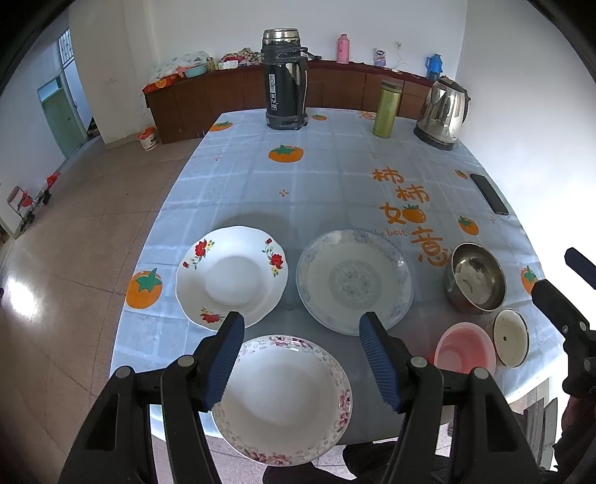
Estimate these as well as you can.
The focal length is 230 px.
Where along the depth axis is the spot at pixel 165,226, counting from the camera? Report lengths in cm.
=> 42.1 centimetres
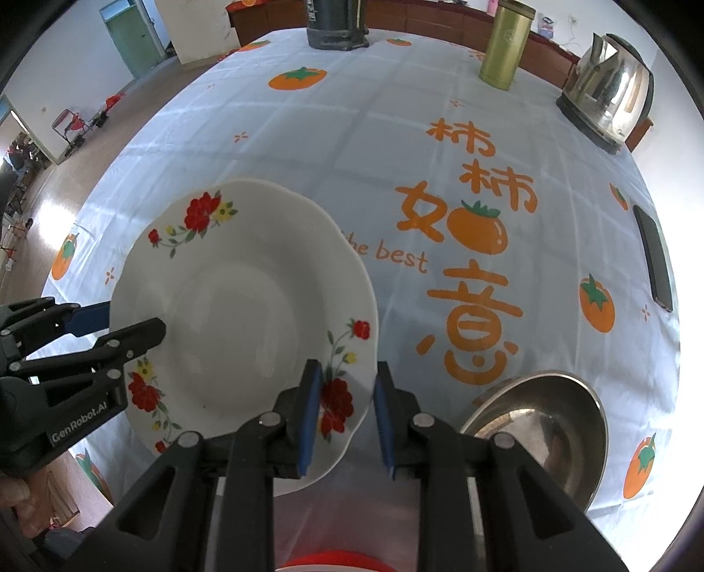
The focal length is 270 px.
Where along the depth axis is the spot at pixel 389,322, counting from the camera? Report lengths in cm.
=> 18.1 centimetres
